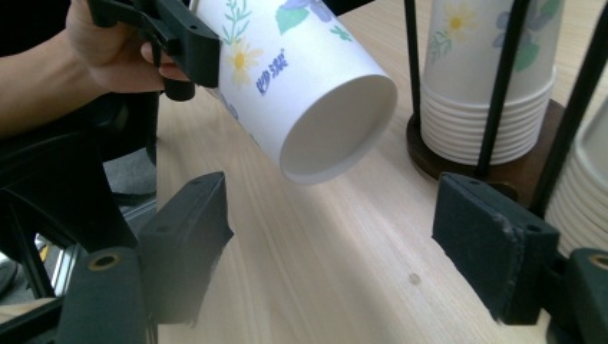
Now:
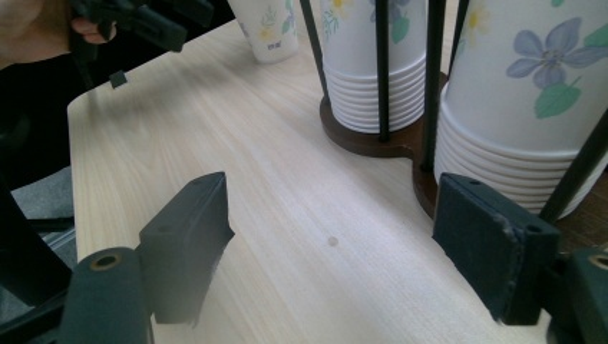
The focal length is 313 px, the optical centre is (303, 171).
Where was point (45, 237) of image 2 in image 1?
[121, 209]
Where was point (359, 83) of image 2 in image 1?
[462, 111]
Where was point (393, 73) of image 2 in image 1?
[509, 104]
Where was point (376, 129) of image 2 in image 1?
[474, 161]
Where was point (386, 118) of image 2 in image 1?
[489, 150]
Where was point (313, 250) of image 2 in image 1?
[391, 284]
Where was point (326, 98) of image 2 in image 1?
[415, 119]
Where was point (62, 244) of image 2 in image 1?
[131, 219]
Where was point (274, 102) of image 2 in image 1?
hidden
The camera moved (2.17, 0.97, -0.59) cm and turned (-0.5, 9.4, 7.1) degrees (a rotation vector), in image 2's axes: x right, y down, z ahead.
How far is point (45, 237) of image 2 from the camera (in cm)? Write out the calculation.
Match in image 1: (121, 209)
Lens distortion: small
With the camera's turn undone = (121, 209) rotated by (0.5, -9.4, -7.1) degrees = (52, 239)
Disparity in x = 52 - 45 = 7 px, too small to triangulate
Depth: about 117.0 cm
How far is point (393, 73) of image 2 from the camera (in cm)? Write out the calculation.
Match in image 1: (509, 104)
Lens distortion: small
With the camera's turn undone = (509, 104) rotated by (0.5, -9.4, -7.1) degrees = (434, 87)
Disparity in x = 434 - 393 = 41 px
Pixels from centre = 434 - 303 = 131 px
Depth = (focal length * move right - pixels from centre * move ahead) / disparity = (313 * 2.17 - 131 * (-0.59)) / 41 = (679.21 - (-77.29)) / 41 = 756.5 / 41 = 18.5 cm
